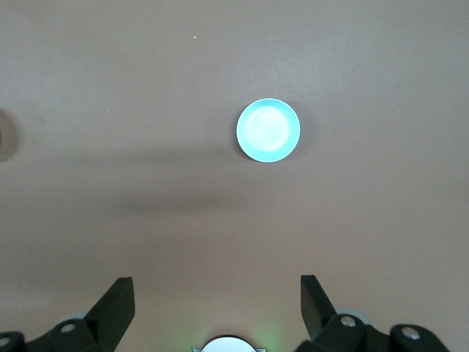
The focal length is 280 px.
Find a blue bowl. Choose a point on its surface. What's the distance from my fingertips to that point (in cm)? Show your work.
Where the fingertips would meet: at (217, 280), depth ≈ 16.4 cm
Blue bowl: at (267, 128), depth ≈ 57.6 cm
Ahead = object depth − fingertip depth = 57.6 − 16.4 = 41.2 cm
Right of the fingertips ≈ 7.5 cm
Down from the fingertips ≈ -15.8 cm
Total distance = √(ahead² + right² + down²) = √(41.2² + 7.5² + (-15.8)²) = 44.8 cm
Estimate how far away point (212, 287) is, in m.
0.68
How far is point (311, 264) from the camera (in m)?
0.65
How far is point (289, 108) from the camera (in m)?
0.55
